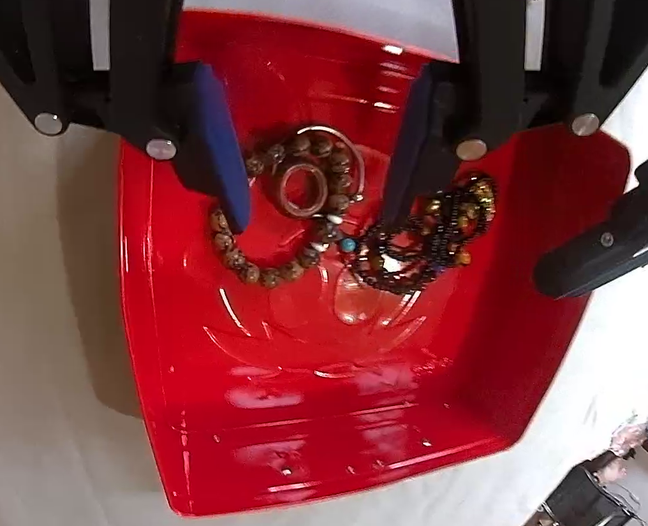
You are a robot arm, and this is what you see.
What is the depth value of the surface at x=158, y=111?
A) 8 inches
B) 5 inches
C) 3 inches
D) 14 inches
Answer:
C)
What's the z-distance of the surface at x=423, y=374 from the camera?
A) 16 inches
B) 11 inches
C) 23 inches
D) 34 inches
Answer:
B)
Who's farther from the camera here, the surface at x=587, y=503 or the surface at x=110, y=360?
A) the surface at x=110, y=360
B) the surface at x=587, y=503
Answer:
B)
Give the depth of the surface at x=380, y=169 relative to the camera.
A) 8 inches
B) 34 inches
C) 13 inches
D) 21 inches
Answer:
A)
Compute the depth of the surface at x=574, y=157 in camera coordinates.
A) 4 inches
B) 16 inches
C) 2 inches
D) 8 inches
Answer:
D)
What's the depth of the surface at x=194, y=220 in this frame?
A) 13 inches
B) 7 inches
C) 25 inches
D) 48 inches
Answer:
B)
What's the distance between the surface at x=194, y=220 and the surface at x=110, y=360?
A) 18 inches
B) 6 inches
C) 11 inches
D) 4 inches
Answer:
D)
